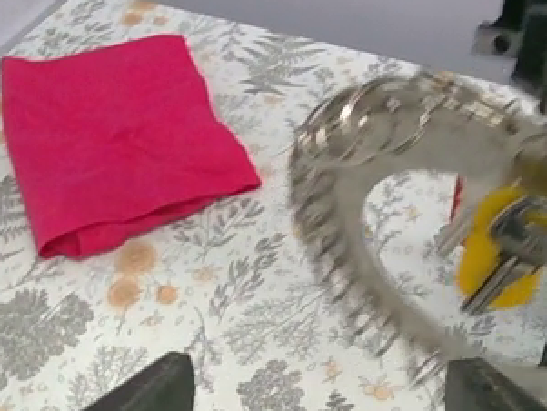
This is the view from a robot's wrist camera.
The distance from the camera to the surface at (x=427, y=199) is 683 mm.
The distance from the camera to the surface at (x=326, y=44) is 874 mm.
The distance from the camera to the surface at (x=384, y=33) is 879 mm.
The distance from the camera to the surface at (x=135, y=91) is 809 mm.
The distance from the camera to the surface at (x=33, y=250) is 680 mm.
The distance from the camera to the surface at (x=209, y=182) is 698 mm.
From the look of it, the surface at (x=122, y=173) is 713 mm from the camera.
